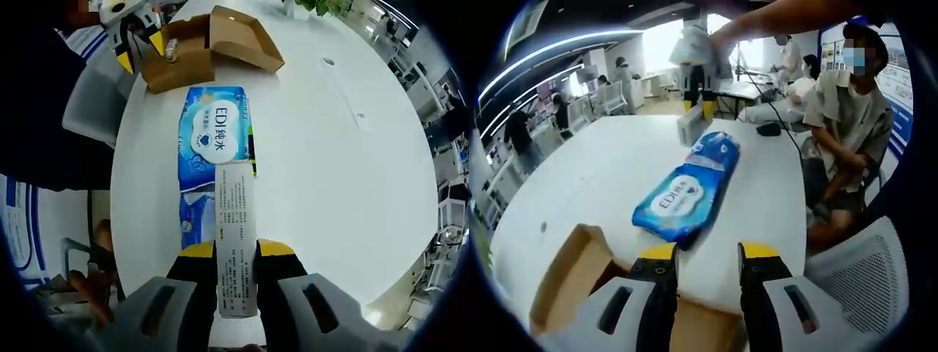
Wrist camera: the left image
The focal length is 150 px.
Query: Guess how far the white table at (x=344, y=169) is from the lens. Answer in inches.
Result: Roughly 9.6 in.
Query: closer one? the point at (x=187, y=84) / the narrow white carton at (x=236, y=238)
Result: It's the narrow white carton at (x=236, y=238).
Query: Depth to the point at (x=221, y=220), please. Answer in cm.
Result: Its depth is about 10.1 cm.
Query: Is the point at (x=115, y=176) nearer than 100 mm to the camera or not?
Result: No.
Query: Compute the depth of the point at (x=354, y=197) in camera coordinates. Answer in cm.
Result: The depth is 22.9 cm.
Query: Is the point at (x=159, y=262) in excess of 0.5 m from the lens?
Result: No.
